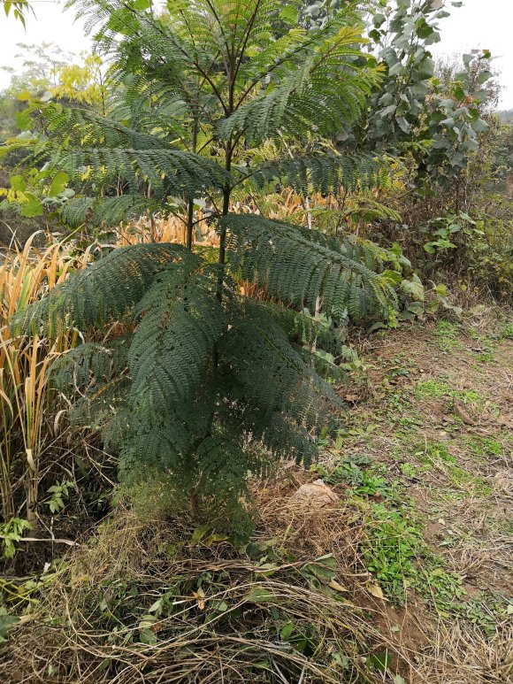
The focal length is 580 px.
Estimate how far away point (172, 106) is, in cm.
135.1
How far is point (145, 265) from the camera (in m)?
1.322
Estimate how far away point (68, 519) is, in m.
1.968
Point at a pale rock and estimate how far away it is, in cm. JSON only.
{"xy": [315, 495], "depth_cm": 202.2}
